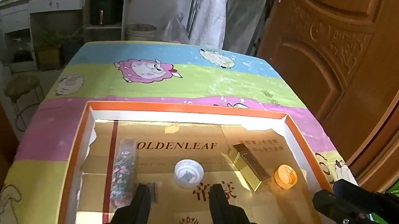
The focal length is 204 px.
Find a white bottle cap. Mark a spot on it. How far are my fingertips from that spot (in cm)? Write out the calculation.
Where the fingertips would meet: pixel (180, 190), depth ≈ 13.1 cm
White bottle cap: pixel (189, 171), depth ≈ 20.6 cm
Ahead = object depth − fingertip depth = 20.6 − 13.1 = 7.5 cm
Right of the fingertips ≈ 0.8 cm
Down from the fingertips ≈ 0.0 cm
Total distance = √(ahead² + right² + down²) = √(7.5² + 0.8² + 0.0²) = 7.5 cm
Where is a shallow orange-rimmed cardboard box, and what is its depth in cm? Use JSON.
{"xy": [77, 144], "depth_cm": 19.7}
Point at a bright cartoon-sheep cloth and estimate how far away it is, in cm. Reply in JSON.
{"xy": [150, 71], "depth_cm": 37.8}
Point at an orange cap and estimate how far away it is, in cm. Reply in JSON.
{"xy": [284, 176], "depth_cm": 22.6}
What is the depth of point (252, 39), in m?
1.134
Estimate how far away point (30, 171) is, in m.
0.183
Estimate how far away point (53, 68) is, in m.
1.461
